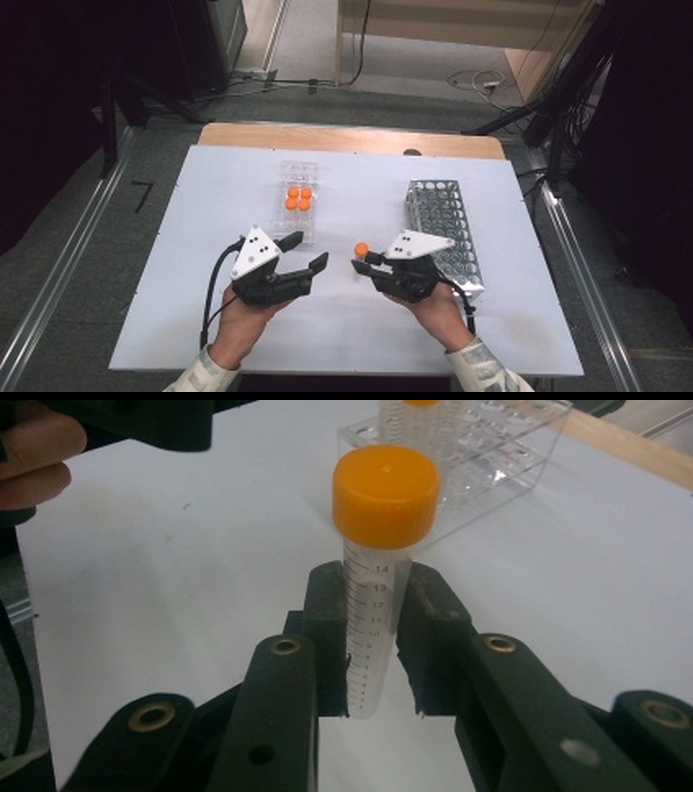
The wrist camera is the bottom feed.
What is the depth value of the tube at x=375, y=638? 9.6 centimeters or so.
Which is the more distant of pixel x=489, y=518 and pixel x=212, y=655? It would be pixel x=489, y=518.
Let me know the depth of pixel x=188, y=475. The camera is 34.5 centimeters from pixel x=188, y=475.
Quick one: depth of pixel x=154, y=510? Around 31.6 centimeters.
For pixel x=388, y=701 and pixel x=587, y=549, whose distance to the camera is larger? It's pixel x=587, y=549.
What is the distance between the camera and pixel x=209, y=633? I'd estimate 23.7 centimeters.
